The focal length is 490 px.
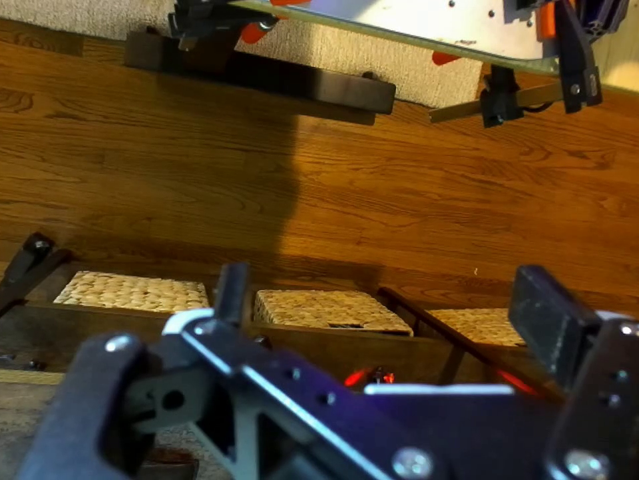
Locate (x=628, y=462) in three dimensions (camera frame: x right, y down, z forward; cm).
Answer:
(4.4, 3.2, 7.2)

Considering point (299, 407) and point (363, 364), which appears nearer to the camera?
point (299, 407)

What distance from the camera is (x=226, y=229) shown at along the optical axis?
132.2 centimetres

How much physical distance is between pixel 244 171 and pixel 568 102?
950 mm

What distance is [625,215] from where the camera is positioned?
169.0 centimetres

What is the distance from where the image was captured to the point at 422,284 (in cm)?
152.1

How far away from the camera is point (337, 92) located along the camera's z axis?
125.1cm

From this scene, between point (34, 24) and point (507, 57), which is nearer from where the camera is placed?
point (507, 57)

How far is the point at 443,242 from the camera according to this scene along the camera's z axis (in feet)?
4.965

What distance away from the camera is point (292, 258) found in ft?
4.559

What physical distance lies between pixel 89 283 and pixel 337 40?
2.797 ft

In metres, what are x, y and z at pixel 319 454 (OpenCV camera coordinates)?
(0.000, 0.034, 0.078)

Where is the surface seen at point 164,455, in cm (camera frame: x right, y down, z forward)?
(-18.2, 25.2, 56.1)

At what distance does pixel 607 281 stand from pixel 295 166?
116.3 cm

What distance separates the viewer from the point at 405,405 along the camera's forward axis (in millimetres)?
93

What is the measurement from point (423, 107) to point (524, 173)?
15.77 inches

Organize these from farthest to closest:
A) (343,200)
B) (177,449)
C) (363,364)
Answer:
(343,200) → (363,364) → (177,449)

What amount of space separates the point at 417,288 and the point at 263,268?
0.487 m

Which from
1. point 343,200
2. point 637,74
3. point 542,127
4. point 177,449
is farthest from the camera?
point 542,127

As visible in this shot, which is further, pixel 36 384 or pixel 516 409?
pixel 36 384

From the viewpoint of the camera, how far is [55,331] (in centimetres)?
82.5

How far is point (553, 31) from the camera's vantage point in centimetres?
44.7

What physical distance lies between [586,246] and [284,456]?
181.2 cm
